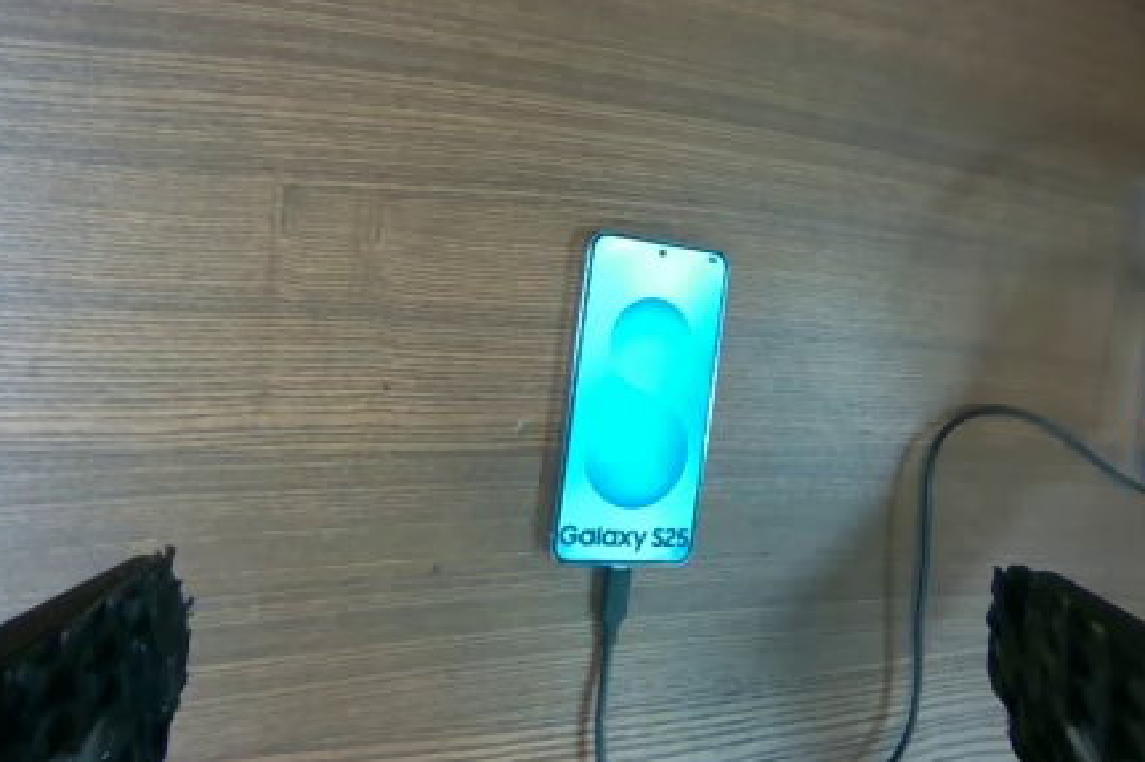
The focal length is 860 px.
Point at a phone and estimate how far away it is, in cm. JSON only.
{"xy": [652, 293], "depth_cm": 38.8}
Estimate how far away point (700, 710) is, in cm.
41.5
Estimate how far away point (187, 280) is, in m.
0.319
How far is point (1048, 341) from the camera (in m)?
0.506
